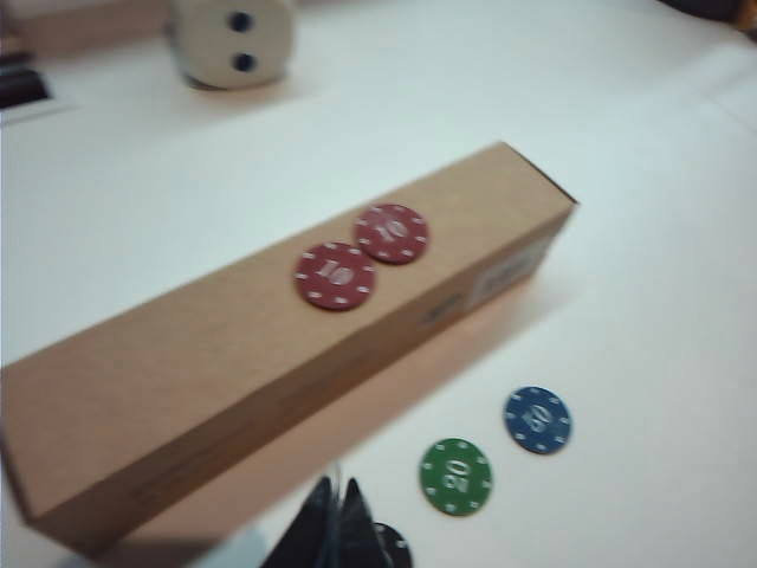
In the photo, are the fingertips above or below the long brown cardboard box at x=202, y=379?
below
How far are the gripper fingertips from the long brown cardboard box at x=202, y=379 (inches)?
5.5
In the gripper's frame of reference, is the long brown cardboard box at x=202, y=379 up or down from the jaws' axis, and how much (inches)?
2.4 down
